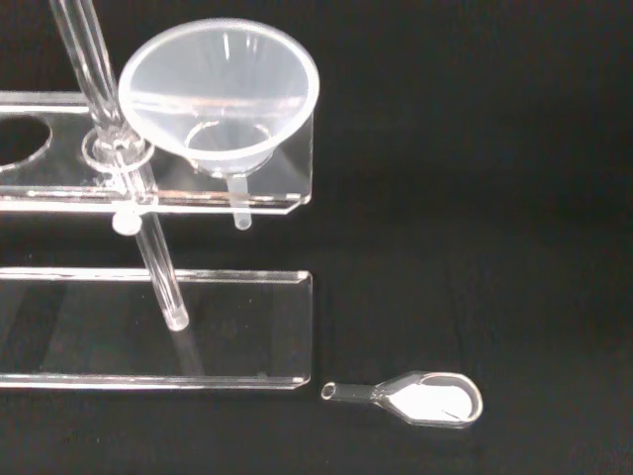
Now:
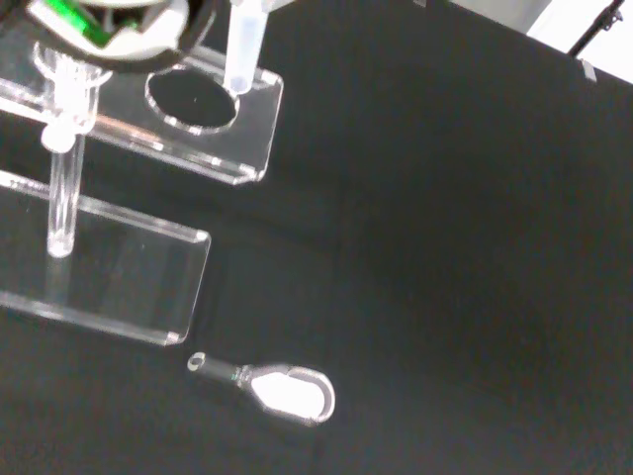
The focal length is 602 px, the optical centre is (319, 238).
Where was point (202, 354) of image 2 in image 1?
[332, 384]
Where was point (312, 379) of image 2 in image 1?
[450, 381]
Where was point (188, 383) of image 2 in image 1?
[326, 414]
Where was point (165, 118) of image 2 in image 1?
[211, 173]
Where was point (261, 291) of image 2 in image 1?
[373, 309]
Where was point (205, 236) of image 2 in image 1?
[305, 274]
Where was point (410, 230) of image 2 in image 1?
[510, 202]
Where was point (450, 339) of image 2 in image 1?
[589, 301]
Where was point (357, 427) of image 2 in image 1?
[513, 419]
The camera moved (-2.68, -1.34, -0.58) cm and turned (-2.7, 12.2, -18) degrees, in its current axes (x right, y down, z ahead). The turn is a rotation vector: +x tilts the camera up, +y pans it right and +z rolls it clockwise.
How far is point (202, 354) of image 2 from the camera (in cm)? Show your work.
Match in image 1: (332, 384)
Lens distortion: small
Without the rotation = (332, 384) rotated by (2.7, -12.2, 18) degrees = (162, 335)
Disparity in x = 162 - 202 = -40 px
Pixels from centre = 162 - 319 = -157 px
Depth = (focal length · move right - pixels from centre · move ahead) / disparity = (602 · (-2.68) - (-157) · (-0.58)) / (-40) = (-1613.36 - 91.06) / (-40) = -1704.42 / (-40) = 42.6 cm
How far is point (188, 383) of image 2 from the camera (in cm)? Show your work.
Match in image 1: (326, 414)
Lens distortion: small
Without the rotation = (326, 414) rotated by (2.7, -12.2, 18) degrees = (147, 362)
Disparity in x = 147 - 188 = -41 px
Pixels from centre = 147 - 319 = -172 px
Depth = (focal length · move right - pixels from centre · move ahead) / disparity = (602 · (-2.68) - (-172) · (-0.58)) / (-41) = (-1613.36 - 99.76) / (-41) = -1713.12 / (-41) = 41.8 cm
